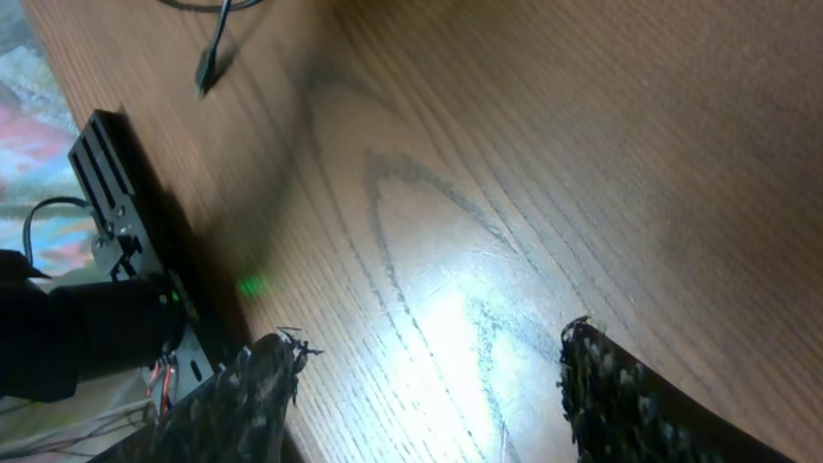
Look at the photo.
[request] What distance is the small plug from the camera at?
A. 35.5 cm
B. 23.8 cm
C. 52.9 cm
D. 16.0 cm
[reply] A
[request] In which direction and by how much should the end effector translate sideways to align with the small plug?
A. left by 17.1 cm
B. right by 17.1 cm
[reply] A
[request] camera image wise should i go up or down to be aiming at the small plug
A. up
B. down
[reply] A
